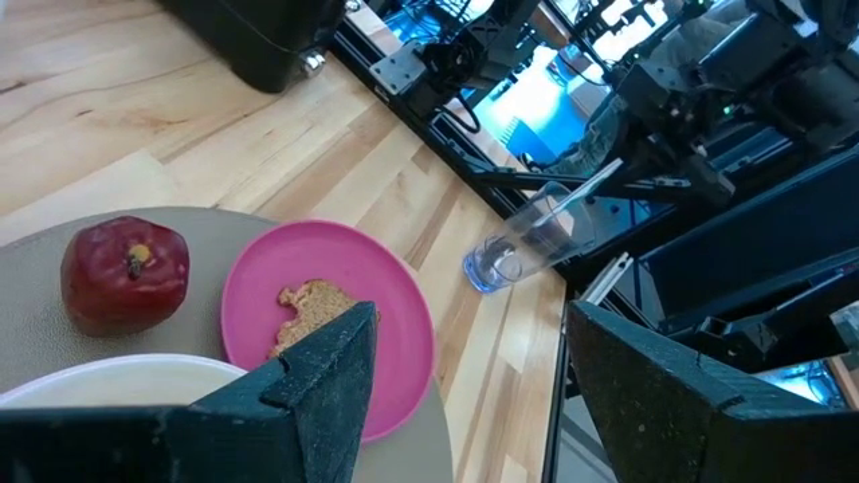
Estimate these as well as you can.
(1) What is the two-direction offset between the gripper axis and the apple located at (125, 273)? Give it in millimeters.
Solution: Left by 177 mm; down by 38 mm
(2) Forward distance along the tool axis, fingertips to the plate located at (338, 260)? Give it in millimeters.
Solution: Approx. 294 mm
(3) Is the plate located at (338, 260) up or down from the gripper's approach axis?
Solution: Down
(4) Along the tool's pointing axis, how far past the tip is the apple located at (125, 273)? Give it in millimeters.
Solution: Approx. 117 mm
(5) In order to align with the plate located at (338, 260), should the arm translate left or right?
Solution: Left
